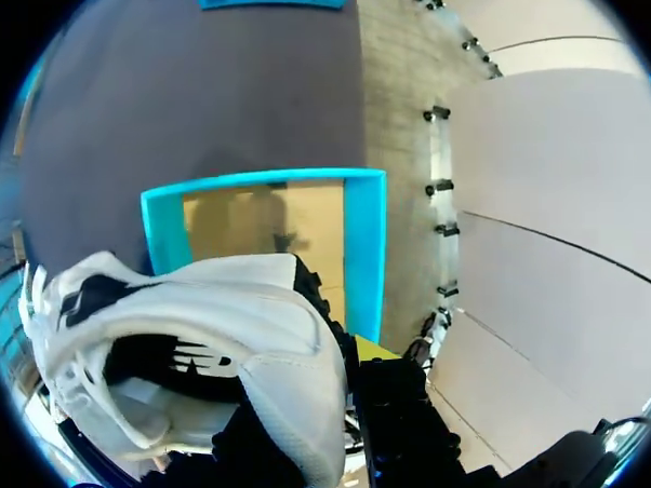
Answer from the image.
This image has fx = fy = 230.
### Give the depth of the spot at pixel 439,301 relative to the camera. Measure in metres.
1.68 metres.

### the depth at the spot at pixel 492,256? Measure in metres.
1.12 metres.

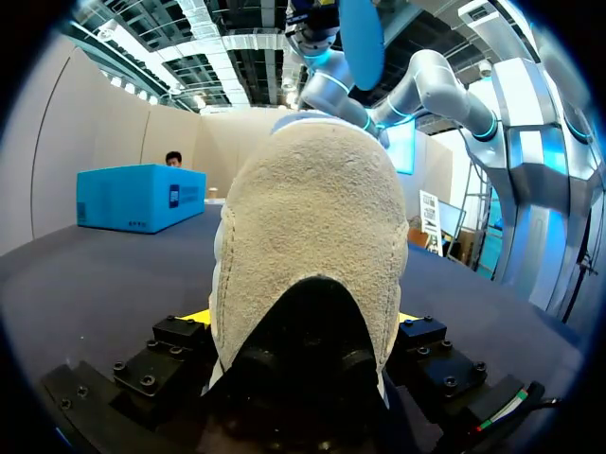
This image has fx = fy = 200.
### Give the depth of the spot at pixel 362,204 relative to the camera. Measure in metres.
0.07 metres.

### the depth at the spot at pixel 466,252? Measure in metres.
1.96 metres.

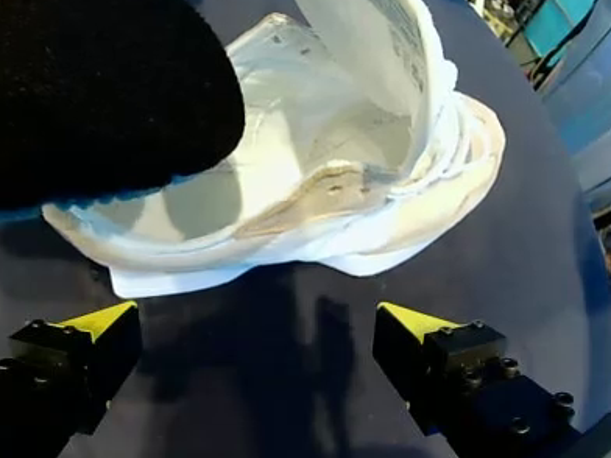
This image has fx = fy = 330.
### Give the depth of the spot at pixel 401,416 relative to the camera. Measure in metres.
0.19 metres.

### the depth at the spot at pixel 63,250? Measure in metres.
0.18 metres.

